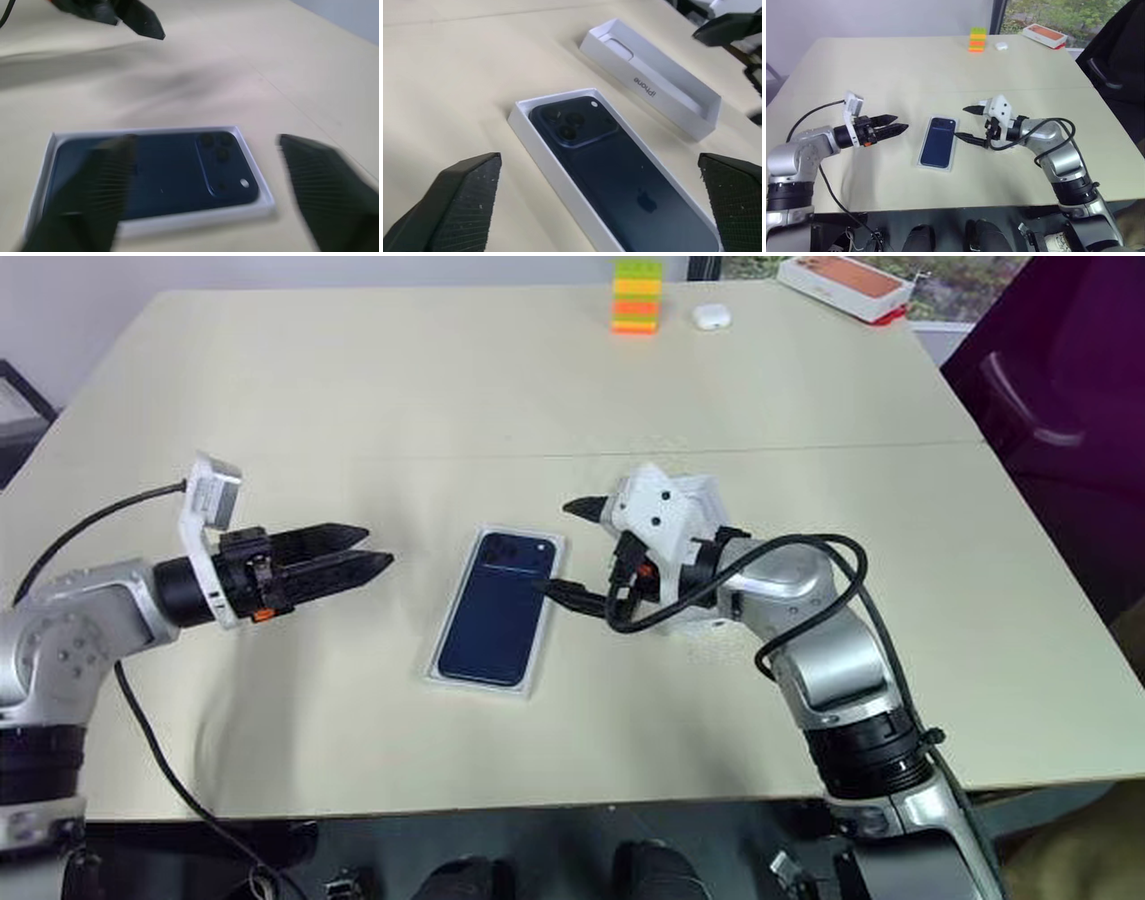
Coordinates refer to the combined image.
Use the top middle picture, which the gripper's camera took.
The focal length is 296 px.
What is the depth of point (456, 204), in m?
0.07
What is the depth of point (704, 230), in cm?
21.7
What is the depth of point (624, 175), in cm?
21.8
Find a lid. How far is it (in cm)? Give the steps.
Position in the image: (664, 99)
Opposite edges: (591, 28), (715, 124)
Apparent size = √((715 - 591)² + (124 - 28)²) = 157 px
Real size ≈ 18.0 cm
Depth = focal length · real size / apparent size = 296 · 18.0 / 157 = 33.9 cm
